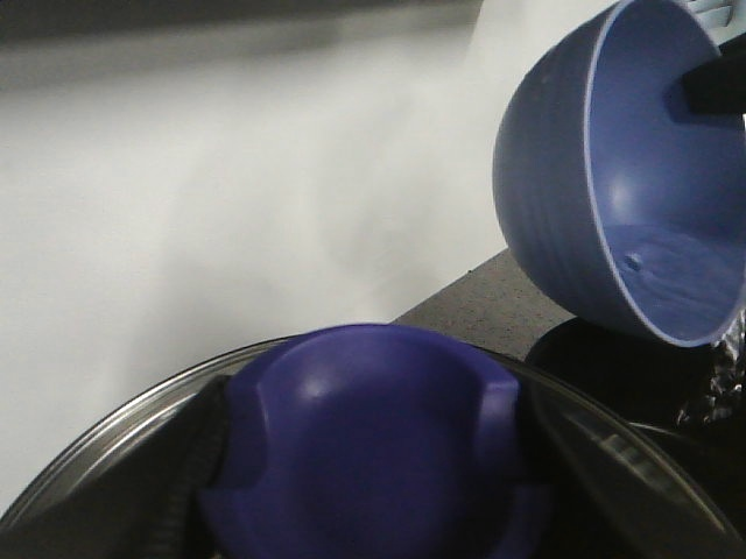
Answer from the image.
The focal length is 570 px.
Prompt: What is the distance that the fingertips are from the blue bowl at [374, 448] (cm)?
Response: My estimate: 1.9 centimeters.

